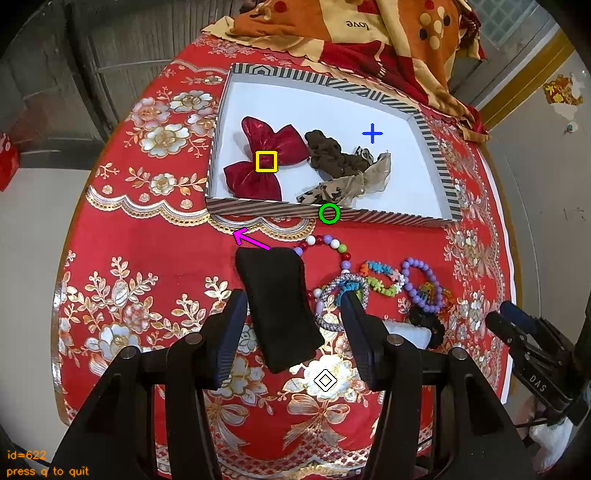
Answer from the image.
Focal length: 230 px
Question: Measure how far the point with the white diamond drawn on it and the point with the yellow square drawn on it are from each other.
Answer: Approx. 22.7 centimeters.

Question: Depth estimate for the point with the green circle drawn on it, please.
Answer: Approx. 22.0 centimeters.

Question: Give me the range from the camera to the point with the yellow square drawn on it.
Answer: Approx. 22.2 centimeters.

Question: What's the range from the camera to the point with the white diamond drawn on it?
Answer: Approx. 19.2 centimeters.

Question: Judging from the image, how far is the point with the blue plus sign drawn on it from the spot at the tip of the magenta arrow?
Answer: Approx. 25.2 centimeters.

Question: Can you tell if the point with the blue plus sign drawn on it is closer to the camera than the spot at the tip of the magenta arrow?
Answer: Nope.

